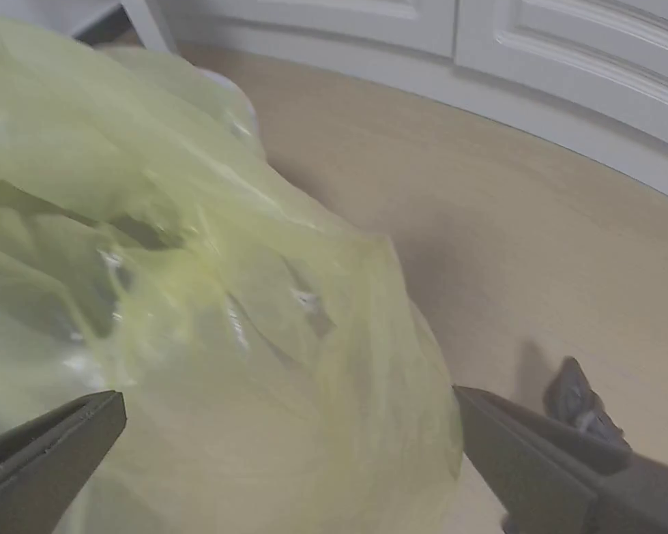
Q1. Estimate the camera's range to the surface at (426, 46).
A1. Around 42.0 cm

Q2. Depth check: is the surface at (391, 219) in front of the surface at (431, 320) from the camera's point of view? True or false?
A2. False

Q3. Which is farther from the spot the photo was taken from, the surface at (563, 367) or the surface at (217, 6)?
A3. The surface at (217, 6)

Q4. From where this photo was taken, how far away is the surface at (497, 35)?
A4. Around 35.2 cm

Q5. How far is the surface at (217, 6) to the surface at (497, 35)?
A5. Around 52.1 cm

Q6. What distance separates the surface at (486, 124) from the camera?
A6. Around 47.0 cm

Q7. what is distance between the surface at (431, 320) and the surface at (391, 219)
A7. Around 12.7 cm

